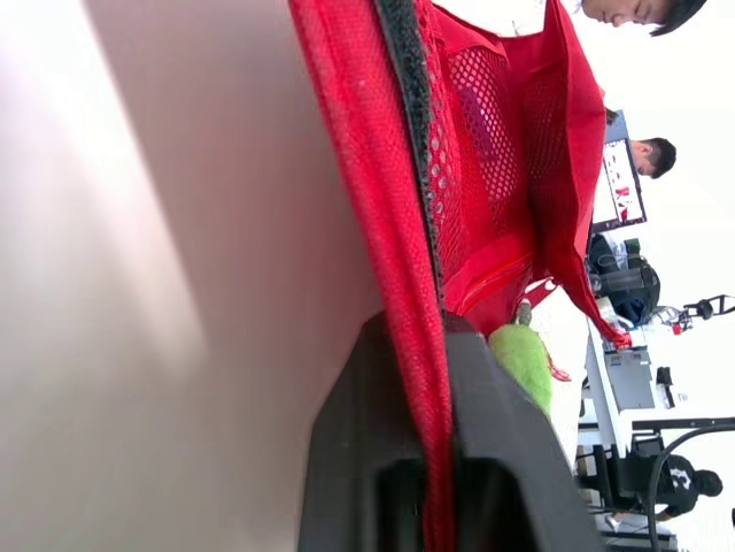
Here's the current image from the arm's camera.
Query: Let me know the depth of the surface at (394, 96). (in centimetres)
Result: about 6.6 centimetres
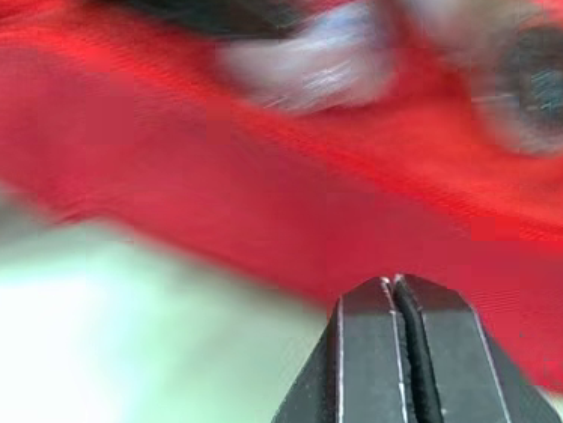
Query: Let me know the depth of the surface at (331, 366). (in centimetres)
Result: about 6.7 centimetres
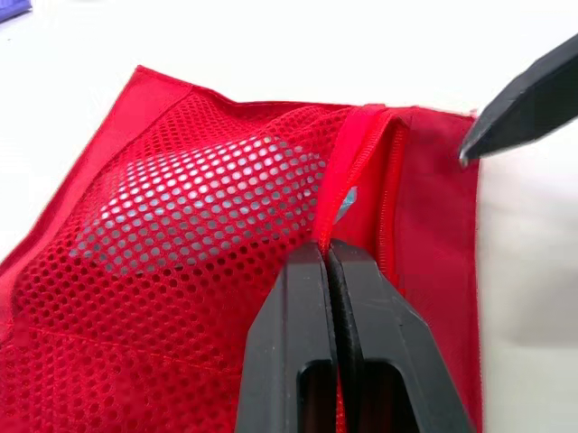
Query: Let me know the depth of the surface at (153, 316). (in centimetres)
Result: about 10.6 centimetres
